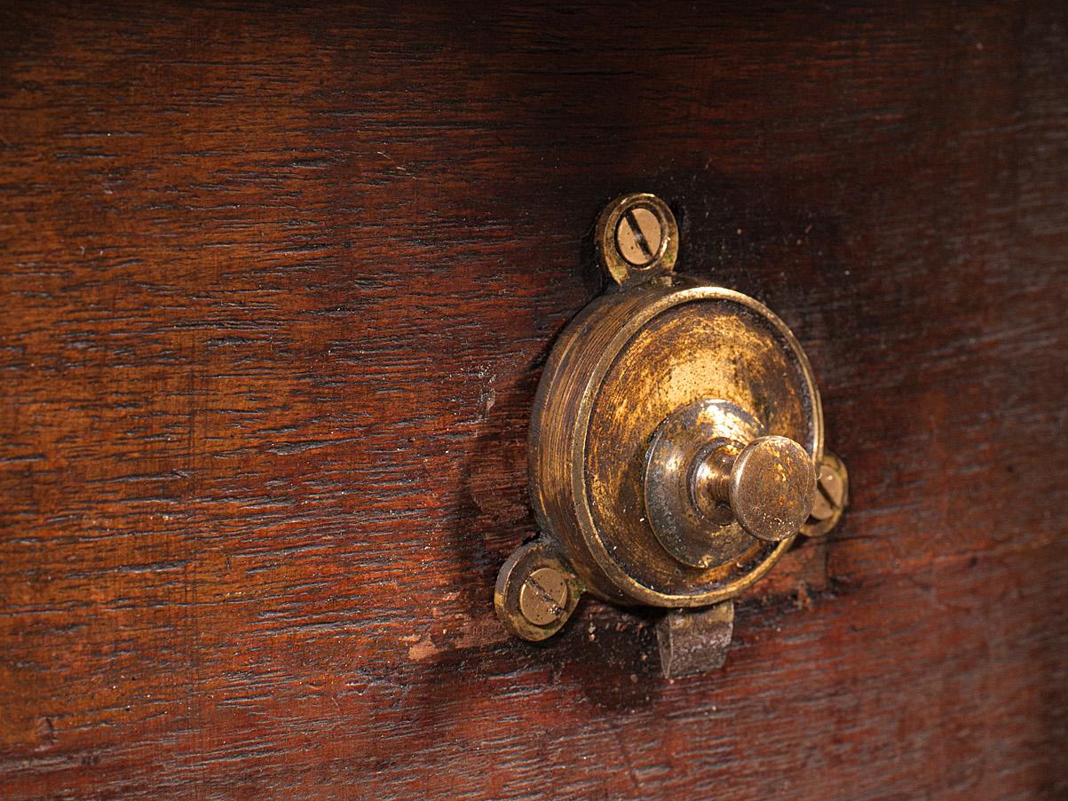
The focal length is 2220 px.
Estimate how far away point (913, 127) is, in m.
0.303
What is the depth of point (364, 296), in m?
0.265
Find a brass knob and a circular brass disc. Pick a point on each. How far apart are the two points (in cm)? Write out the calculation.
Brass knob: pixel (723, 484), depth ≈ 26.7 cm
Circular brass disc: pixel (632, 406), depth ≈ 27.2 cm
Gap in the image plane ≈ 1.4 cm
Depth gap = 27.2 − 26.7 = 0.5 cm
Straight-line distance = √(gap in the image plane² + depth gap²) = √(1.4² + 0.5²) = 1.5 cm
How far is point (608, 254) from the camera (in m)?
0.279
